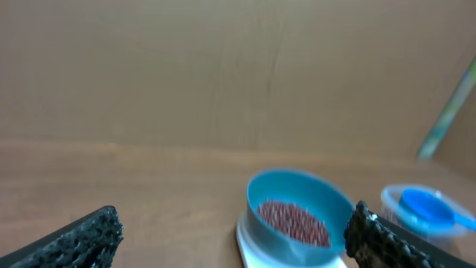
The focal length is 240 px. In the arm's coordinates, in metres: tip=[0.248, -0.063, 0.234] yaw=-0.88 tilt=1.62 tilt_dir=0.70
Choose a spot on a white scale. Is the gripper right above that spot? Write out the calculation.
White scale: pixel (250, 251)
Where the gripper would land: below the picture
Gap right in the picture ≈ 0.063 m
Gap up in the picture ≈ 0.181 m
Picture right, in the arm's axes = (cos(yaw), sin(yaw)) = (cos(-0.88), sin(-0.88)) = (0.637, -0.771)
Picture up, in the arm's axes = (-sin(yaw), cos(yaw)) = (0.771, 0.637)
Move = gap right * picture right + gap up * picture up = 0.063 * (0.637, -0.771) + 0.181 * (0.771, 0.637) = (0.180, 0.067) m
Goal = tip + move = (0.248, -0.063) + (0.180, 0.067) = (0.428, 0.004) m
Distance to move = sqrt(0.180^2 + 0.067^2) = 0.192 m
Lined up (within 0.02 m)? 0.192 >= 0.02, so no
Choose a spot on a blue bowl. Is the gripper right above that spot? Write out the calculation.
Blue bowl: pixel (286, 185)
Where the gripper would land: below the picture
Gap right in the picture ≈ 0.121 m
Gap up in the picture ≈ 0.288 m
Picture right, in the arm's axes = (cos(yaw), sin(yaw)) = (cos(-0.88), sin(-0.88)) = (0.637, -0.771)
Picture up, in the arm's axes = (-sin(yaw), cos(yaw)) = (0.771, 0.637)
Move = gap right * picture right + gap up * picture up = 0.121 * (0.637, -0.771) + 0.288 * (0.771, 0.637) = (0.299, 0.090) m
Goal = tip + move = (0.248, -0.063) + (0.299, 0.090) = (0.547, 0.027) m
Distance to move = sqrt(0.299^2 + 0.090^2) = 0.312 m
Lined up (within 0.02 m)? 0.312 >= 0.02, so no
